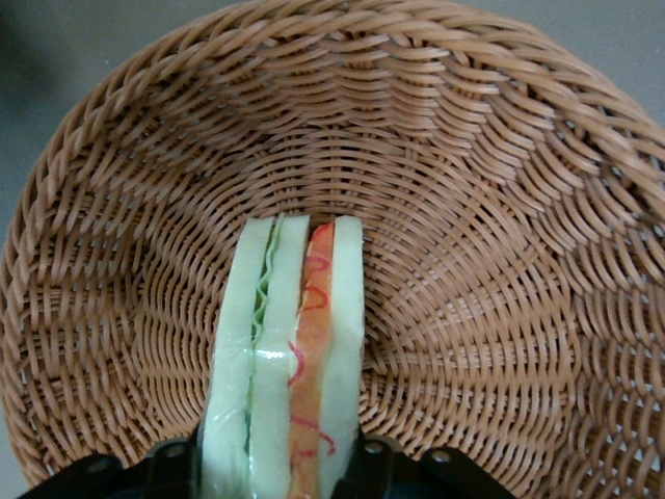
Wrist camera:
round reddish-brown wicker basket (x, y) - [468, 208]
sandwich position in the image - [292, 355]
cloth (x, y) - No cloth in view
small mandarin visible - No
